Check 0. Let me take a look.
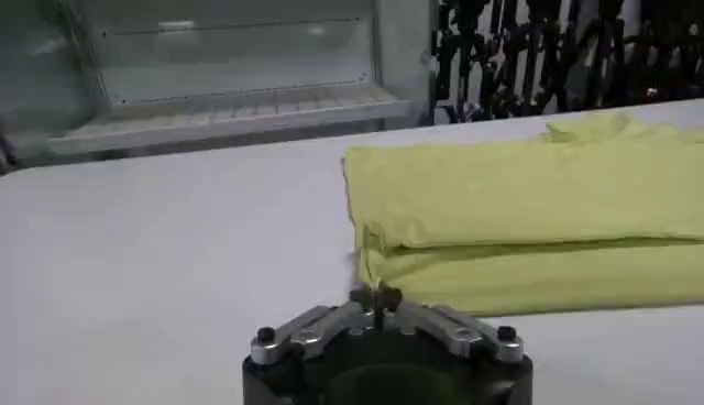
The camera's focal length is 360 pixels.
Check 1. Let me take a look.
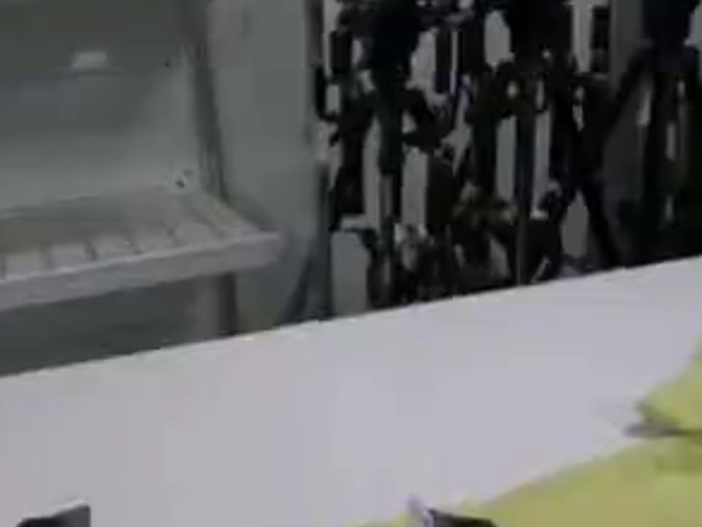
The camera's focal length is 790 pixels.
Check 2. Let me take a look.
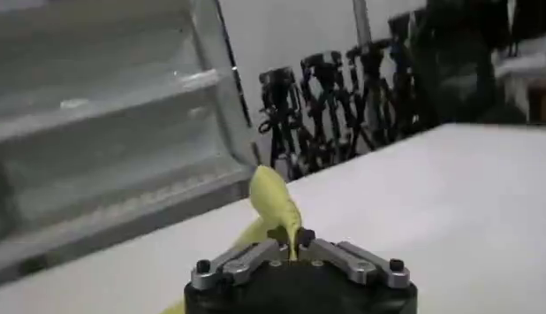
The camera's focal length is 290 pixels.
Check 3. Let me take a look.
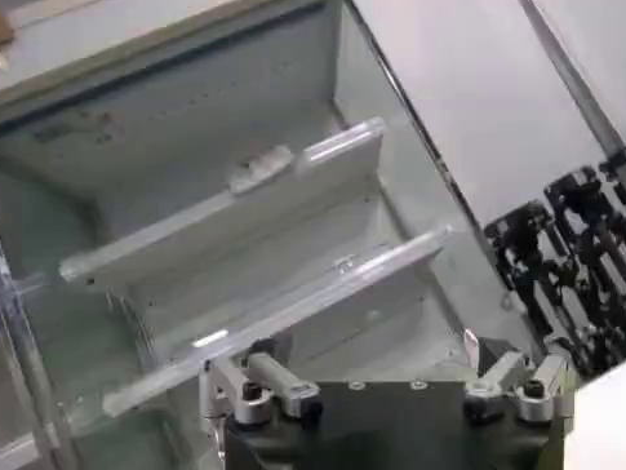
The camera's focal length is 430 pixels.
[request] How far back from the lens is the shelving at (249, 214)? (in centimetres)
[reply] ~125.6 cm.
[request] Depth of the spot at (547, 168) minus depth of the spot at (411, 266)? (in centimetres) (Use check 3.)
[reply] ~31.6 cm.
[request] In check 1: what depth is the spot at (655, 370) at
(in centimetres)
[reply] ~49.9 cm.
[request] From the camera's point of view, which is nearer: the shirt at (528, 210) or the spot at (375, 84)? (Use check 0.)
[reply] The shirt at (528, 210).
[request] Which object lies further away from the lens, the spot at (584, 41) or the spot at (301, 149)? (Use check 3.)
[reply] The spot at (584, 41).
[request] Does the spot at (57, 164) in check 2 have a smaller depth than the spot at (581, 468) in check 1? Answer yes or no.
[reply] No.
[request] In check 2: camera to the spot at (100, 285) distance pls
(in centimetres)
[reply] ~43.4 cm.
